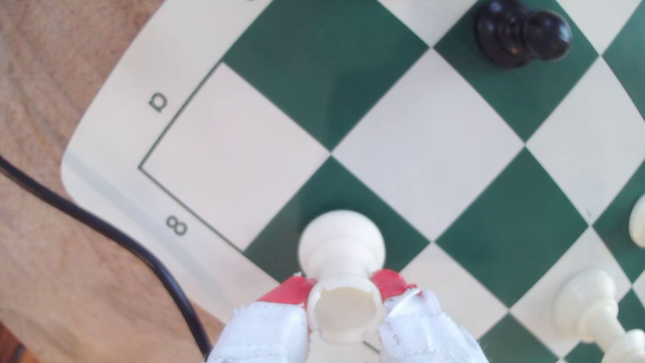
Locate the board margin and estimate the distance from the camera (mm).
Answer:
<113, 137>, 120 mm
the depth at the spot at pixel <153, 20> in mm? Roughly is fine.
Answer:
Roughly 111 mm.
At which pixel can you see a wooden table, and how far away, in mm?
Answer:
<11, 252>, 133 mm
